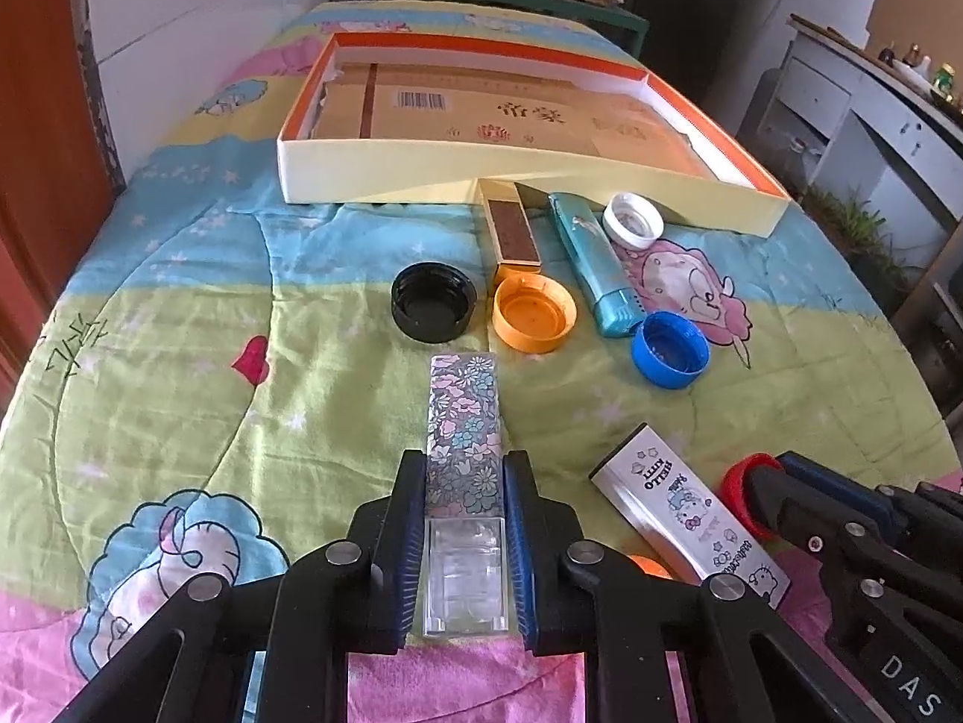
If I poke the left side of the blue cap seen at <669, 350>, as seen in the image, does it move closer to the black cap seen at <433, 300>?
No.
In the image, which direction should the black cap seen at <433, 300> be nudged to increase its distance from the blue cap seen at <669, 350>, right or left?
Left.
